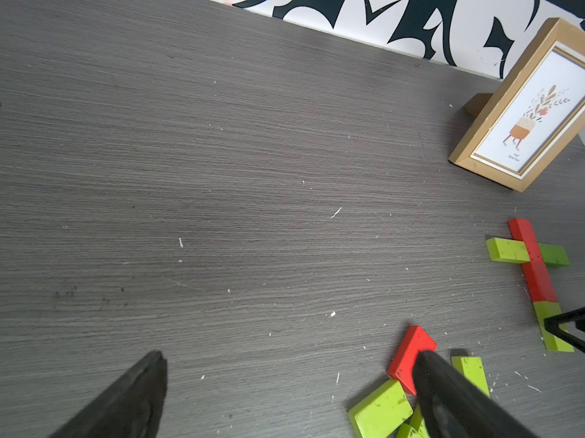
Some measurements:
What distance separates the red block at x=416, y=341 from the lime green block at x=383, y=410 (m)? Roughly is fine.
approximately 0.08 meters

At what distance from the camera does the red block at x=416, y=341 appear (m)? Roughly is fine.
approximately 0.28 meters

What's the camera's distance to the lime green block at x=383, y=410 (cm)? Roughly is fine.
approximately 25 centimeters

